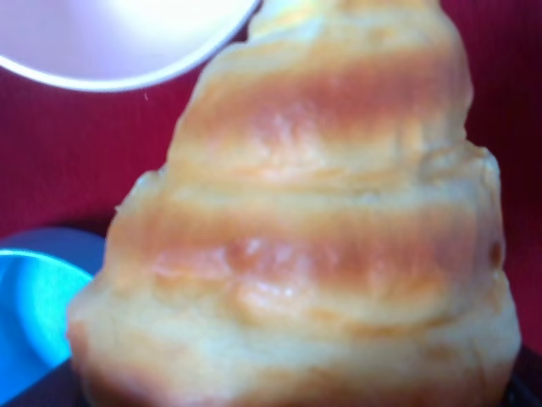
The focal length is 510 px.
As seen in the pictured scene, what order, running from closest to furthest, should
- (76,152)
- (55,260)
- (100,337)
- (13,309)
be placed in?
(100,337) → (55,260) → (76,152) → (13,309)

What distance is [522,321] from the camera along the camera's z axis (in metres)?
0.292

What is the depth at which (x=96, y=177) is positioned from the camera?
0.270m

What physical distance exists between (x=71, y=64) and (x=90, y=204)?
0.099m

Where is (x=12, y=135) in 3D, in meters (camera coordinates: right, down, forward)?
(-0.132, -0.035, 0.264)

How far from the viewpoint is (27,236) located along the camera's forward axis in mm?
246

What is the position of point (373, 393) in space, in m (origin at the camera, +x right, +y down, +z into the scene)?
(0.013, 0.024, 0.067)

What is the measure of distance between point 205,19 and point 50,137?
106mm

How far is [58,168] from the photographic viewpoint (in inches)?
10.57

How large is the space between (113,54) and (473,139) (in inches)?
6.89

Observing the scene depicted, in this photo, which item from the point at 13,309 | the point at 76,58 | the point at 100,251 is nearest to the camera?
the point at 76,58

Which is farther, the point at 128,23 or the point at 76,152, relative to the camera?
the point at 76,152

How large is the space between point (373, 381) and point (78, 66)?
168 mm

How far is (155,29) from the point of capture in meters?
0.225

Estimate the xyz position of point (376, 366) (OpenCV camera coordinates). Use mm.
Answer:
(13, 21, 68)

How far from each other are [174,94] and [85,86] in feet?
0.254

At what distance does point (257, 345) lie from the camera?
67 mm

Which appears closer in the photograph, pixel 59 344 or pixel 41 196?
pixel 41 196

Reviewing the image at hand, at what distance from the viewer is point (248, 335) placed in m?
0.068

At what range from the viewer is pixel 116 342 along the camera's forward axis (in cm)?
7.3

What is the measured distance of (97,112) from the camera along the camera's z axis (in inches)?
10.24

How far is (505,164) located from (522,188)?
16 millimetres

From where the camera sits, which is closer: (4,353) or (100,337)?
(100,337)
